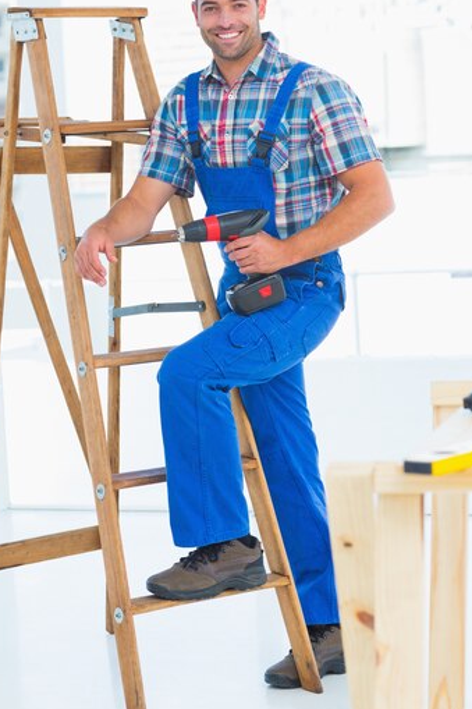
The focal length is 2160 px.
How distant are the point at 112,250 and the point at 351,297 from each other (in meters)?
2.88

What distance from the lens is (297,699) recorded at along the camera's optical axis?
16.3ft

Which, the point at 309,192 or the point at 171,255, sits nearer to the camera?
the point at 309,192

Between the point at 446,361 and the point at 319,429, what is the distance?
558 millimetres

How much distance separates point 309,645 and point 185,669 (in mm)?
524

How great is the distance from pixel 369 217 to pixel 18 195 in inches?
135

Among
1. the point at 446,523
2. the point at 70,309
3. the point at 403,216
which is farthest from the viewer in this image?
the point at 403,216

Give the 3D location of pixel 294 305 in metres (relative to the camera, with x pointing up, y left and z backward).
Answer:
(0.11, -0.13, -4.94)

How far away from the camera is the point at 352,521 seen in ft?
7.68

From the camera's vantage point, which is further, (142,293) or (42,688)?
(142,293)

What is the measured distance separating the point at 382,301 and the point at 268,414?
8.50ft

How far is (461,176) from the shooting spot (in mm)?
7466

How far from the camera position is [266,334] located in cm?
481

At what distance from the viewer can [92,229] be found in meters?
5.02

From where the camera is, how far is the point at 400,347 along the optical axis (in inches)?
304

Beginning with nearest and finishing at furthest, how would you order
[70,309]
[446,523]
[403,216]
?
[446,523]
[70,309]
[403,216]

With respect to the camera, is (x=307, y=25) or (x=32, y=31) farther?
(x=307, y=25)

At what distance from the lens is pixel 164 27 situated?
7.86 metres

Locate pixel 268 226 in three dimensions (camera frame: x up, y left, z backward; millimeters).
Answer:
(299, -75, -5030)

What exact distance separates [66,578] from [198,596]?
6.97 feet

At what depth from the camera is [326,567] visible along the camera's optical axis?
5.21 meters

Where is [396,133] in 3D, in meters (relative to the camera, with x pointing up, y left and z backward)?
(0.78, -0.56, -7.59)

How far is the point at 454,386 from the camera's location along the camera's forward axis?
123 inches
